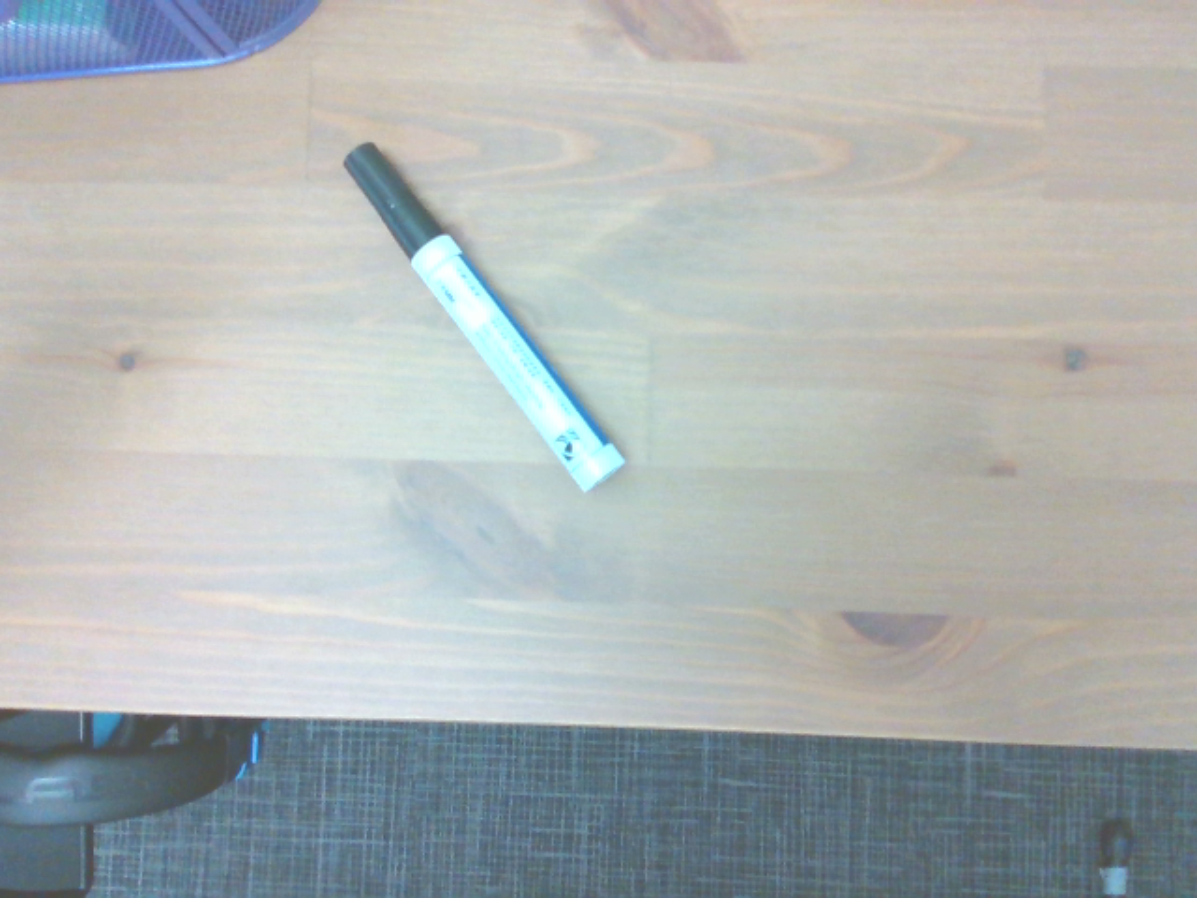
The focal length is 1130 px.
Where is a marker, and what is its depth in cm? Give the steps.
Pixel: (500, 341)
Edges: (356, 148), (606, 478)
Apparent span = sqrt((606 - 356)**2 + (478 - 148)**2) = 414 px
Physical span ~ 13.7 cm
Depth = focal length * physical span / apparent span = 1130 * 13.7 / 414 = 37.4 cm
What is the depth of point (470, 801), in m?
1.037
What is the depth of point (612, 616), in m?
0.379
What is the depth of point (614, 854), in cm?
103.2
